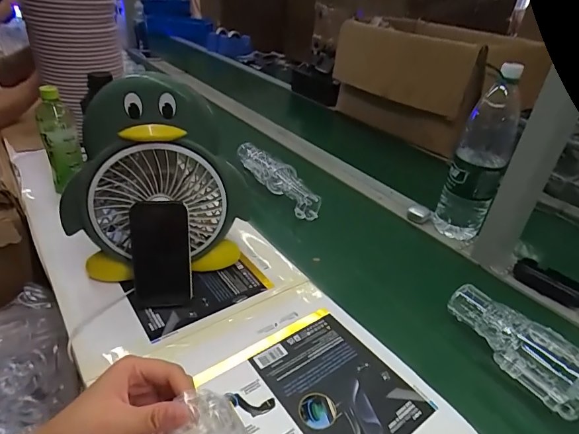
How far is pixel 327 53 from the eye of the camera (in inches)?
53.27

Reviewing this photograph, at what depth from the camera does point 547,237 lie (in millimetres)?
909

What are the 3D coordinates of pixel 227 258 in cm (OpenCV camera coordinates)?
(-10.0, 6.7, 62.7)

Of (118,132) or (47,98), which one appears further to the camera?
(47,98)

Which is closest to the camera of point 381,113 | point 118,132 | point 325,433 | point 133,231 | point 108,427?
point 108,427

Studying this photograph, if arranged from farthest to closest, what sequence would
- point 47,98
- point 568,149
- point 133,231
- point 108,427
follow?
point 568,149 > point 47,98 > point 133,231 > point 108,427

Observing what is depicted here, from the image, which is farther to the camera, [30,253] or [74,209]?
[30,253]

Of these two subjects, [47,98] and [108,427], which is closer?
[108,427]

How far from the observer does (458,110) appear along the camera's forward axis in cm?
103.7

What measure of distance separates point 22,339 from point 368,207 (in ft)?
2.28

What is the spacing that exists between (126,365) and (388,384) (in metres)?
0.32

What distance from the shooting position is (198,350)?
492 mm

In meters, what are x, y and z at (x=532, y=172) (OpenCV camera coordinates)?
(0.374, -0.069, 0.594)

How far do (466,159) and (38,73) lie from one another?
122.8 centimetres

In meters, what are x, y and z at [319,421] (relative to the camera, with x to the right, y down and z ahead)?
(0.033, 0.229, 0.433)

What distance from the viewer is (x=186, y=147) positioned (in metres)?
0.53

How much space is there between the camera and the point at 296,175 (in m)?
0.87

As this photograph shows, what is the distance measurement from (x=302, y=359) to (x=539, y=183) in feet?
1.54

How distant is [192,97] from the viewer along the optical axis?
54.6 cm

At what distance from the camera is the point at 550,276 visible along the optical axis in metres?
0.67

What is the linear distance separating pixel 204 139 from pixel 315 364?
42.8 cm

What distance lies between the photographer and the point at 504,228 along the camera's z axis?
65.3cm

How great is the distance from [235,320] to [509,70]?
1.879 ft
